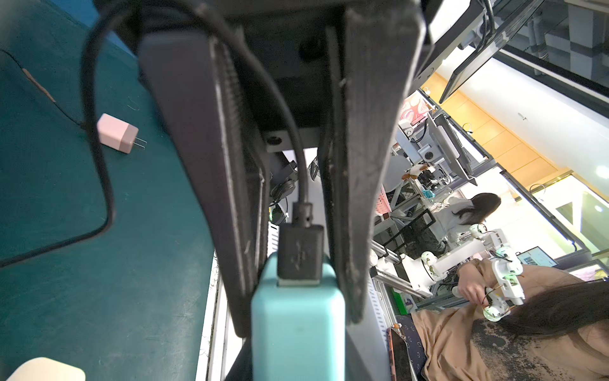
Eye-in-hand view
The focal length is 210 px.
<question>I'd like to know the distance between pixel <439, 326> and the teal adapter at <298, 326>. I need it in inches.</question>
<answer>approximately 38.0 inches</answer>
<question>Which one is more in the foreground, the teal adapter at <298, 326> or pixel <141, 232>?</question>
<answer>the teal adapter at <298, 326></answer>
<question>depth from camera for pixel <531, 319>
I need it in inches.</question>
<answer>approximately 25.0 inches</answer>
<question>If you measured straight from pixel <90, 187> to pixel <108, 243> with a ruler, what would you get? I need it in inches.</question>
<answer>approximately 3.0 inches</answer>
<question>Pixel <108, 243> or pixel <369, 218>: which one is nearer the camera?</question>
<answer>pixel <369, 218></answer>
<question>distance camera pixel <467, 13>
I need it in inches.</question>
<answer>approximately 17.4 inches</answer>
